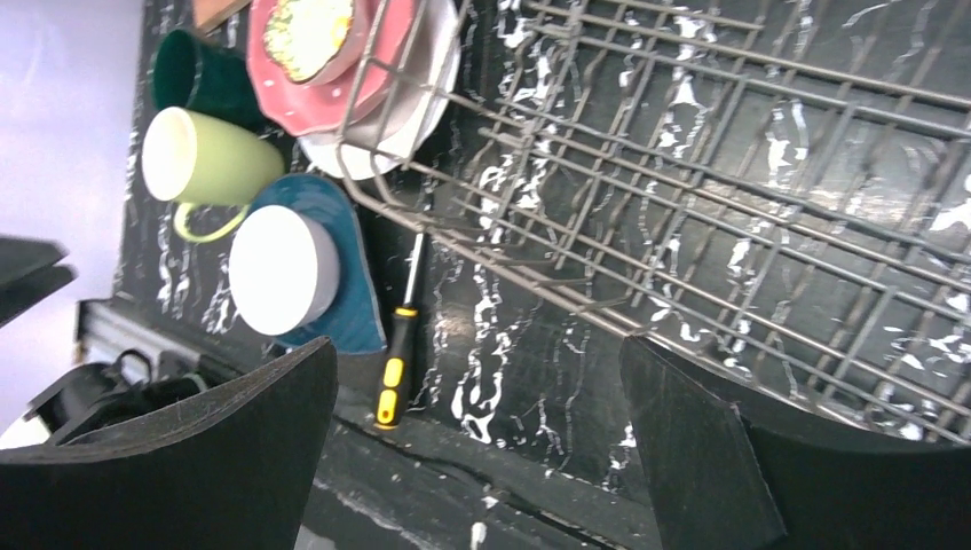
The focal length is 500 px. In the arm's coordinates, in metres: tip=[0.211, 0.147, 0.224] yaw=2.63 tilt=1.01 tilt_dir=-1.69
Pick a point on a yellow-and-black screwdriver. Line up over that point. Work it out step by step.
Yellow-and-black screwdriver: pixel (395, 378)
Going straight down, the gripper lands at: (643, 315)
Error right in the image ≈ -0.194 m
Error up in the image ≈ -0.054 m
Image right, in the arm's axes = (cos(yaw), sin(yaw)) = (cos(2.63), sin(2.63)) = (-0.872, 0.490)
Image up, in the arm's axes = (-sin(yaw), cos(yaw)) = (-0.490, -0.872)
Move = error right · image right + error up · image up = -0.194 · (-0.872, 0.490) + (-0.054) · (-0.490, -0.872) = (0.196, -0.048) m
New position = tip + move = (0.211, 0.147) + (0.196, -0.048) = (0.407, 0.099) m
Distance to move = √(0.196² + (-0.048)²) = 0.202 m
Lined up before moving (within 0.02 m)? 0.202 ≥ 0.02, so no
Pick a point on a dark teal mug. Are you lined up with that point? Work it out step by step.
Dark teal mug: pixel (200, 79)
Going straight down, the gripper lands at: (643, 315)
Error right in the image ≈ -0.364 m
Error up in the image ≈ 0.207 m
Image right, in the arm's axes = (cos(yaw), sin(yaw)) = (cos(2.63), sin(2.63)) = (-0.872, 0.490)
Image up, in the arm's axes = (-sin(yaw), cos(yaw)) = (-0.490, -0.872)
Move = error right · image right + error up · image up = -0.364 · (-0.872, 0.490) + 0.207 · (-0.490, -0.872) = (0.216, -0.359) m
New position = tip + move = (0.211, 0.147) + (0.216, -0.359) = (0.427, -0.212) m
Distance to move = √(0.216² + (-0.359)²) = 0.419 m
Lined up (within 0.02 m)? 0.419 ≥ 0.02, so no
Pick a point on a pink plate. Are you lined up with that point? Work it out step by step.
Pink plate: pixel (305, 108)
Going straight down, the gripper lands at: (643, 315)
Error right in the image ≈ -0.270 m
Error up in the image ≈ 0.175 m
Image right, in the arm's axes = (cos(yaw), sin(yaw)) = (cos(2.63), sin(2.63)) = (-0.872, 0.490)
Image up, in the arm's axes = (-sin(yaw), cos(yaw)) = (-0.490, -0.872)
Move = error right · image right + error up · image up = -0.270 · (-0.872, 0.490) + 0.175 · (-0.490, -0.872) = (0.150, -0.285) m
New position = tip + move = (0.211, 0.147) + (0.150, -0.285) = (0.361, -0.138) m
Distance to move = √(0.150² + (-0.285)²) = 0.322 m
Lined up (within 0.02 m)? 0.322 ≥ 0.02, so no
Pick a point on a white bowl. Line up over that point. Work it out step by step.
White bowl: pixel (284, 260)
Going straight down, the gripper lands at: (643, 315)
Error right in the image ≈ -0.284 m
Error up in the image ≈ 0.044 m
Image right, in the arm's axes = (cos(yaw), sin(yaw)) = (cos(2.63), sin(2.63)) = (-0.872, 0.490)
Image up, in the arm's axes = (-sin(yaw), cos(yaw)) = (-0.490, -0.872)
Move = error right · image right + error up · image up = -0.284 · (-0.872, 0.490) + 0.044 · (-0.490, -0.872) = (0.226, -0.178) m
New position = tip + move = (0.211, 0.147) + (0.226, -0.178) = (0.437, -0.031) m
Distance to move = √(0.226² + (-0.178)²) = 0.288 m
Lined up before moving (within 0.02 m)? 0.288 ≥ 0.02, so no
